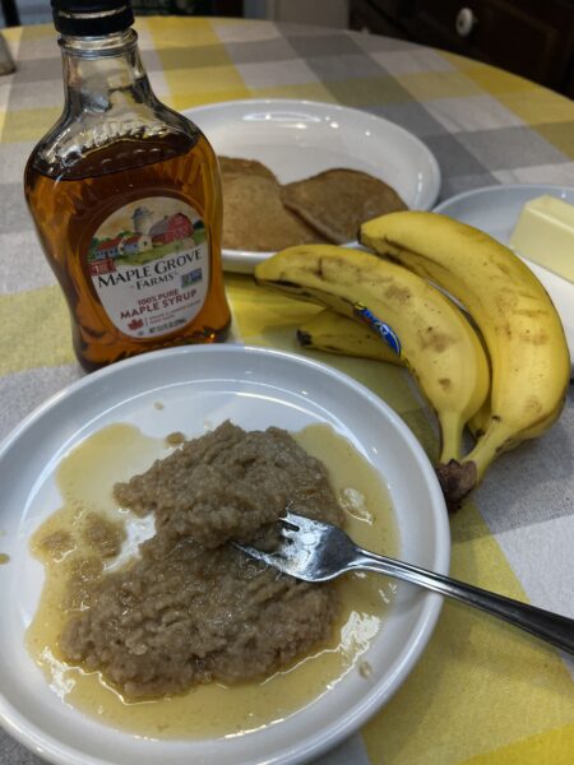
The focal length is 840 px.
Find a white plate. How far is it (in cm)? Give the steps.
Location: (316, 148)
Endpoints: (184, 112), (436, 163)
Size in the image = sqrt((436 - 184)^2 + (163 - 112)^2) = 257 px
Real size ≈ 18.3 cm
Distance = focal length * real size / size in the image = 840 * 18.3 / 257 = 59.8 cm
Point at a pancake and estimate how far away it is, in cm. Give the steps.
Location: (341, 202)
Endpoints: (283, 203), (403, 202)
Size in the image = sqrt((403 - 283)^2 + (203 - 202)^2) = 120 px
Real size ≈ 7.4 cm
Distance = focal length * real size / size in the image = 840 * 7.4 / 120 = 51.8 cm
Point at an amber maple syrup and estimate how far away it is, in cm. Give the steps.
Location: (95, 204)
Endpoints: (115, 360), (133, 143)
Size in the image = sqrt((133 - 115)^2 + (360 - 143)^2) = 218 px
Real size ≈ 10.0 cm
Distance = focal length * real size / size in the image = 840 * 10.0 / 218 = 38.5 cm
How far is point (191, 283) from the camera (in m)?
0.418
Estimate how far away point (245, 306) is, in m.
0.476
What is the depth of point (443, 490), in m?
0.361
